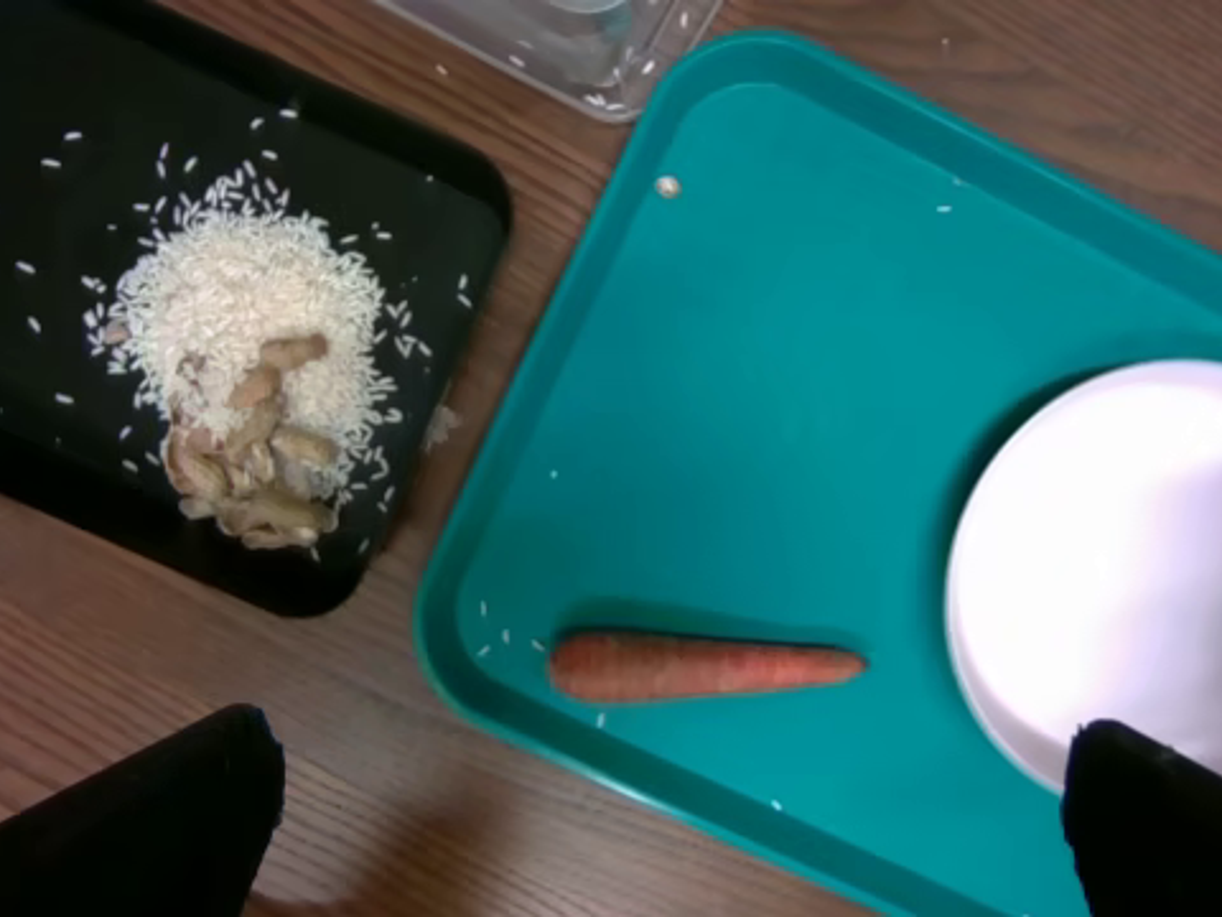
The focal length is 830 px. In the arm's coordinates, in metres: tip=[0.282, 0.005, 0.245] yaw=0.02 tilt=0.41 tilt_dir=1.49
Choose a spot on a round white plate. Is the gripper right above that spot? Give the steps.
Round white plate: at (1172, 564)
Where the gripper would land: (644, 512)
Offset right in the image ≈ 0.225 m
Offset up in the image ≈ -0.020 m
Image right, in the arm's axes = (cos(yaw), sin(yaw)) = (cos(0.02), sin(0.02)) = (1.000, 0.020)
Image up, in the arm's axes = (-sin(yaw), cos(yaw)) = (-0.020, 1.000)
Move = offset right × image right + offset up × image up = 0.225 × (1.000, 0.020) + (-0.020) × (-0.020, 1.000) = (0.225, -0.015) m
Goal = tip + move = (0.282, 0.005) + (0.225, -0.015) = (0.507, -0.010) m
Length of the move = √(0.225² + (-0.015)²) = 0.225 m
Lined up (within 0.02 m)? 0.225 ≥ 0.02, so no
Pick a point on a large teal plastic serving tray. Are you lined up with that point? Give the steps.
Large teal plastic serving tray: at (821, 314)
Where the gripper would land: (644, 512)
Offset right in the image ≈ 0.072 m
Offset up in the image ≈ 0.083 m
Image right, in the arm's axes = (cos(yaw), sin(yaw)) = (cos(0.02), sin(0.02)) = (1.000, 0.020)
Image up, in the arm's axes = (-sin(yaw), cos(yaw)) = (-0.020, 1.000)
Move = offset right × image right + offset up × image up = 0.072 × (1.000, 0.020) + 0.083 × (-0.020, 1.000) = (0.070, 0.084) m
Goal = tip + move = (0.282, 0.005) + (0.070, 0.084) = (0.352, 0.089) m
Length of the move = √(0.070² + 0.084²) = 0.109 m
Lined up (within 0.02 m)? 0.109 ≥ 0.02, so no
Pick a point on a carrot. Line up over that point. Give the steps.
Carrot: at (612, 666)
Where the gripper would land: (644, 512)
Offset right in the image ≈ -0.012 m
Offset up in the image ≈ -0.060 m
Image right, in the arm's axes = (cos(yaw), sin(yaw)) = (cos(0.02), sin(0.02)) = (1.000, 0.020)
Image up, in the arm's axes = (-sin(yaw), cos(yaw)) = (-0.020, 1.000)
Move = offset right × image right + offset up × image up = -0.012 × (1.000, 0.020) + (-0.060) × (-0.020, 1.000) = (-0.011, -0.060) m
Goal = tip + move = (0.282, 0.005) + (-0.011, -0.060) = (0.271, -0.055) m
Length of the move = √((-0.011)² + (-0.060)²) = 0.061 m
Already lined up (within 0.02 m)? 0.061 ≥ 0.02, so no
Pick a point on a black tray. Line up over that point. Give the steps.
Black tray: at (24, 72)
Where the gripper would land: (644, 512)
Offset right in the image ≈ -0.249 m
Offset up in the image ≈ 0.173 m
Image right, in the arm's axes = (cos(yaw), sin(yaw)) = (cos(0.02), sin(0.02)) = (1.000, 0.020)
Image up, in the arm's axes = (-sin(yaw), cos(yaw)) = (-0.020, 1.000)
Move = offset right × image right + offset up × image up = -0.249 × (1.000, 0.020) + 0.173 × (-0.020, 1.000) = (-0.252, 0.168) m
Goal = tip + move = (0.282, 0.005) + (-0.252, 0.168) = (0.030, 0.173) m
Length of the move = √((-0.252)² + 0.168²) = 0.303 m
Already lined up (within 0.02 m)? 0.303 ≥ 0.02, so no
